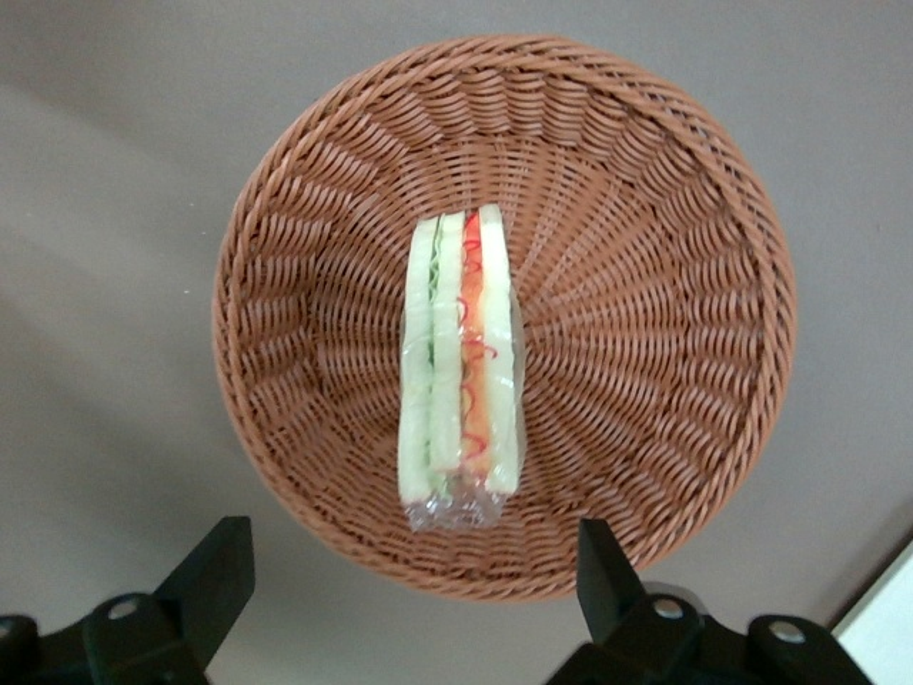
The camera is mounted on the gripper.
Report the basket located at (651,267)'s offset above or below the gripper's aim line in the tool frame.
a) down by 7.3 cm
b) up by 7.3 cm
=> b
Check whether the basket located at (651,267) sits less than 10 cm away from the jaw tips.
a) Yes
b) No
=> b
